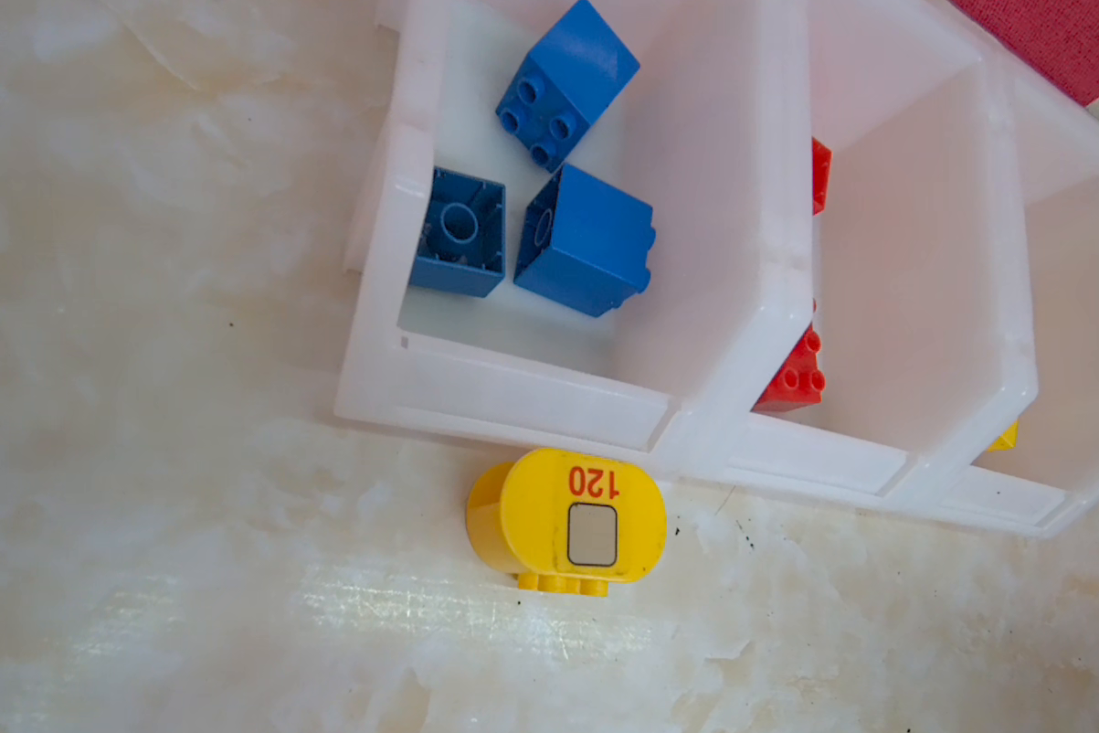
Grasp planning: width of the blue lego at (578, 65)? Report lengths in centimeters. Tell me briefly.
The width of the blue lego at (578, 65) is 3.2 centimeters.
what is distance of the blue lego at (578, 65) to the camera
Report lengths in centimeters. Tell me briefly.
The blue lego at (578, 65) has a depth from the camera of 22.1 centimeters.
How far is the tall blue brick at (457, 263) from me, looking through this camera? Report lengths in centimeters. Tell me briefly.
From the lens, the tall blue brick at (457, 263) is about 20.8 centimeters away.
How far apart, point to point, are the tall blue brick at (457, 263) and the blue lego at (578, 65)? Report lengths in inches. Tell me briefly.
Straight-line distance, the tall blue brick at (457, 263) to the blue lego at (578, 65): 3.3 inches.
